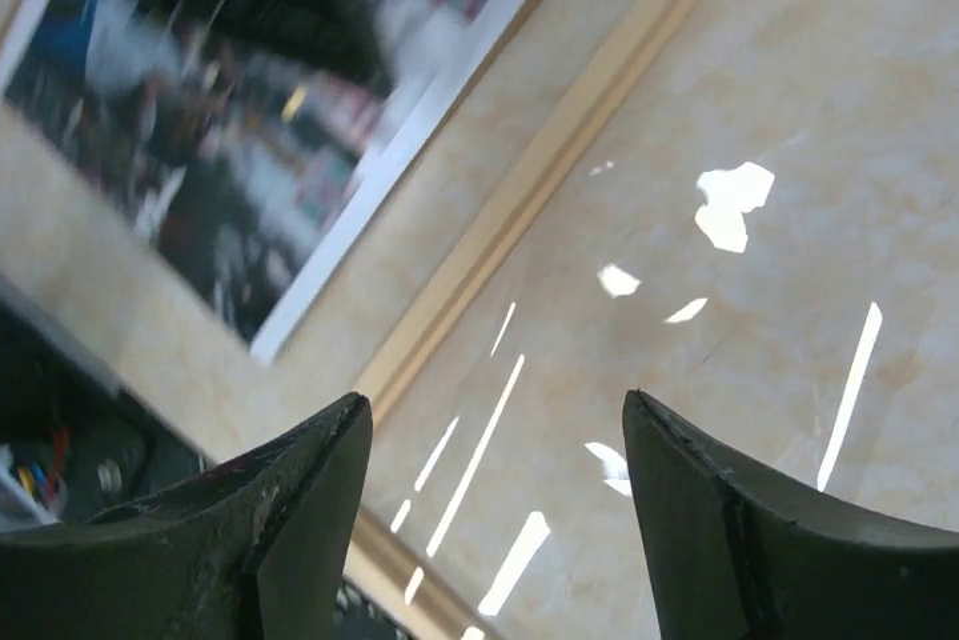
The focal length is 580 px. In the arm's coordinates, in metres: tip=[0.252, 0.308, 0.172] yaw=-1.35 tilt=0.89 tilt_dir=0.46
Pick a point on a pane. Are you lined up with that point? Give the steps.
Pane: at (795, 243)
Where the gripper would land, going straight down: (586, 358)
Offset right in the image ≈ 0.100 m
Offset up in the image ≈ 0.057 m
Image right, in the arm's axes = (cos(yaw), sin(yaw)) = (cos(-1.35), sin(-1.35)) = (0.219, -0.976)
Image up, in the arm's axes = (-sin(yaw), cos(yaw)) = (0.976, 0.219)
Move = offset right × image right + offset up × image up = 0.100 × (0.219, -0.976) + 0.057 × (0.976, 0.219) = (0.078, -0.085) m
Goal = tip + move = (0.252, 0.308) + (0.078, -0.085) = (0.330, 0.223) m
Length of the move = √(0.078² + (-0.085)²) = 0.115 m
Lined up (within 0.02 m)? 0.115 ≥ 0.02, so no
